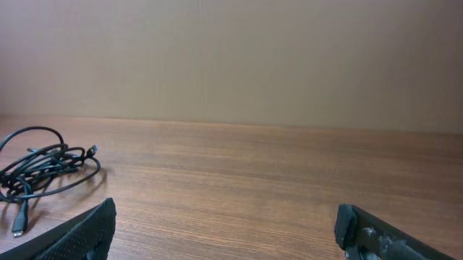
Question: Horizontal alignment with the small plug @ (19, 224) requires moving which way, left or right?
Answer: left

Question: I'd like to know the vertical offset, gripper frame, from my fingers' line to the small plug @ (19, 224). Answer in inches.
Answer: down: 7.4 inches

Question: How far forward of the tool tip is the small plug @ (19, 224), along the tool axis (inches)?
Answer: 6.6 inches

